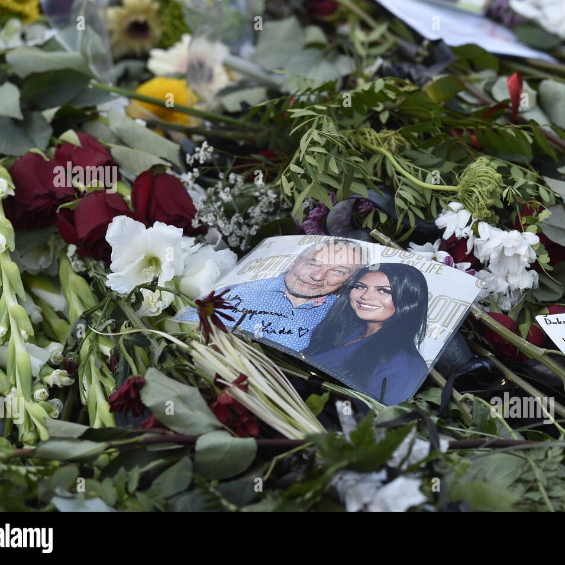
> Find which of the surface at (266, 41) and the green leaf at (44, 61) lies farther from the camera. Reply in plain English.
I'd go with the surface at (266, 41).
> Let me know the depth of the green stem at (174, 107). Reply in plain English.
Close to 24.0 in.
> The surface at (37, 224) and the surface at (323, 58): which one is nearer to the camera? Reply in plain English.
Looks like the surface at (37, 224).
> Is the surface at (317, 308) less than 30 in away from where the picture was taken?
Yes.
